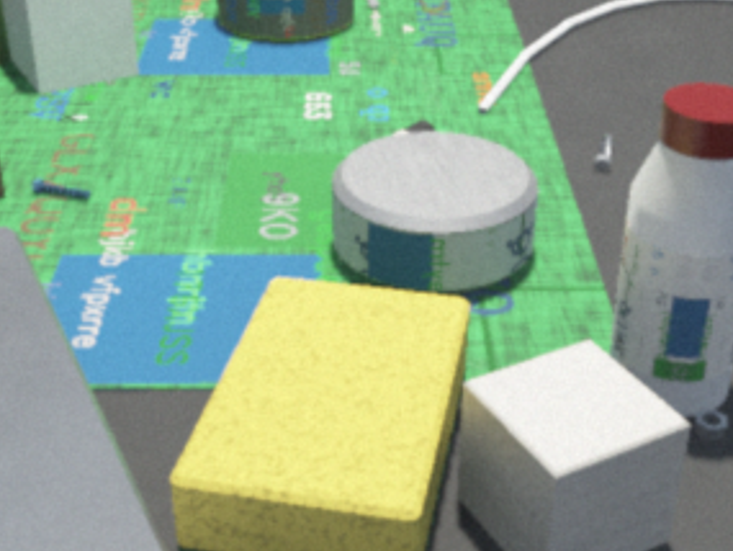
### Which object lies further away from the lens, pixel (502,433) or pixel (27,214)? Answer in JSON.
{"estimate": "pixel (27,214)"}

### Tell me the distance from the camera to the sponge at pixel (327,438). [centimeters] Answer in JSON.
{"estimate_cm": 35.0}

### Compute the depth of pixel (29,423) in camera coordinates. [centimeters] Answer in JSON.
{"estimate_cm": 38.8}

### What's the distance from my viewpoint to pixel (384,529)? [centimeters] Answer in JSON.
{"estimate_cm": 32.8}

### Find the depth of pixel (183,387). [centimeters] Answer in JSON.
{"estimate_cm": 42.4}

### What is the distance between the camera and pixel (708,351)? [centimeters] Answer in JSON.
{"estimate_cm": 39.7}

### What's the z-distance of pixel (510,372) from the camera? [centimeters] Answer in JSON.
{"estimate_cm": 35.7}

